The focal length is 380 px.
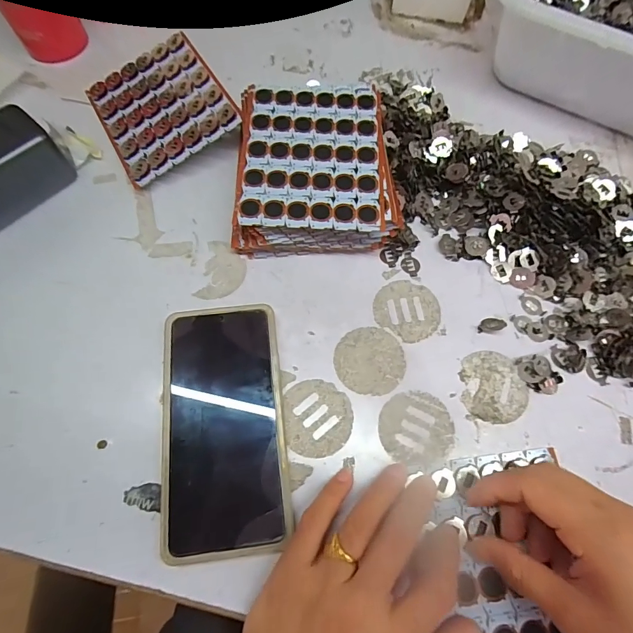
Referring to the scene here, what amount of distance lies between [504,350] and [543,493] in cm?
11.2

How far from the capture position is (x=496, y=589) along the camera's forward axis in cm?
24.1

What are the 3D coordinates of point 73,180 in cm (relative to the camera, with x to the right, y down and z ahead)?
(-22.5, -12.6, 35.3)

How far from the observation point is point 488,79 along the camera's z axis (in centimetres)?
41.6

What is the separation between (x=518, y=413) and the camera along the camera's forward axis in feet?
0.93

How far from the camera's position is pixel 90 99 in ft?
1.26

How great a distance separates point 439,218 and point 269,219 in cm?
15.8

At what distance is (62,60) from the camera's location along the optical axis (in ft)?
1.34

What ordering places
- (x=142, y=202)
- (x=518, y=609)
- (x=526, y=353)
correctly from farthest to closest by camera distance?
(x=142, y=202) → (x=526, y=353) → (x=518, y=609)

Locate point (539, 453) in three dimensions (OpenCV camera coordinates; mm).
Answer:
(158, 97, 270)

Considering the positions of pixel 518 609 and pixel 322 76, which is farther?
pixel 322 76

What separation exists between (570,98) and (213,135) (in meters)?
0.36

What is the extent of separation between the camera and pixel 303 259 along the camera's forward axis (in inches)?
12.82

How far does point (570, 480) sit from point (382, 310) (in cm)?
16.6

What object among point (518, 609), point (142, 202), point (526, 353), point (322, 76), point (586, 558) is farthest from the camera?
point (322, 76)

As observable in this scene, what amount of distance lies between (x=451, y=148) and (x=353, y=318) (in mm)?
188

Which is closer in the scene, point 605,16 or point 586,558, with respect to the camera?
point 586,558

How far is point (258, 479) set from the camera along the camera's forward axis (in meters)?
0.25

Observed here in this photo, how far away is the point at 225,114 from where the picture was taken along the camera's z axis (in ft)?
1.13

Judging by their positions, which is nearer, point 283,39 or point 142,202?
point 142,202

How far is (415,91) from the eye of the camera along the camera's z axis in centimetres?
38.8

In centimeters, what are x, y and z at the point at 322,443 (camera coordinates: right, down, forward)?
(0.4, 9.1, 27.2)

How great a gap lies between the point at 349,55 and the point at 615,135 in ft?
0.96
